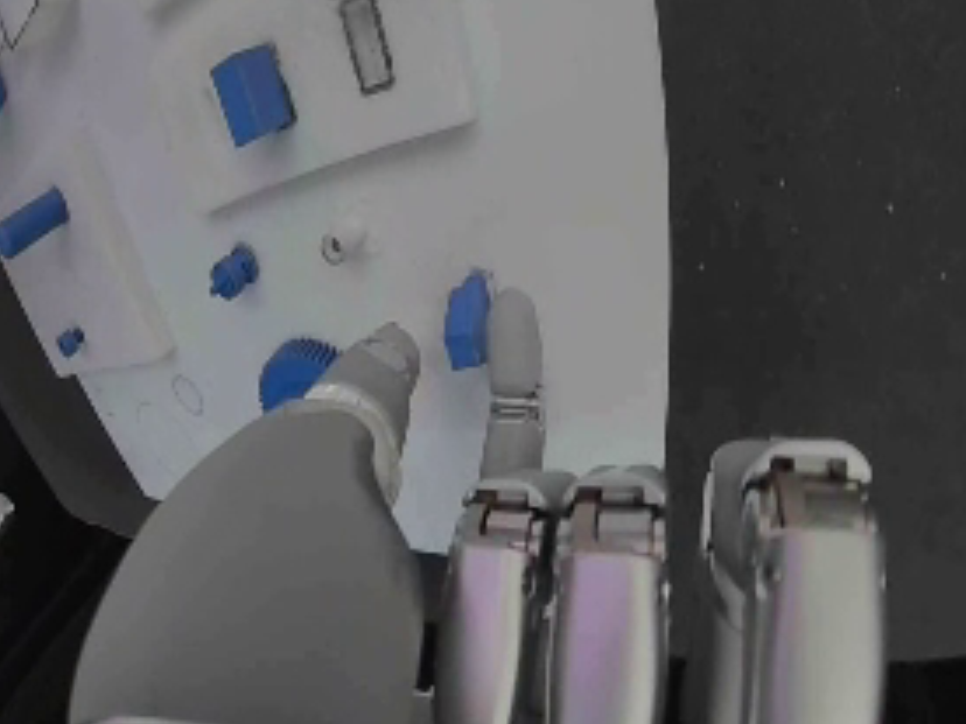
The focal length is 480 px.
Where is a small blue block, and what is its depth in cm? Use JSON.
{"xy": [253, 99], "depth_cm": 12.3}
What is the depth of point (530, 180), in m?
0.13
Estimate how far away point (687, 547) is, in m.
0.18
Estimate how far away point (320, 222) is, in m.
0.17
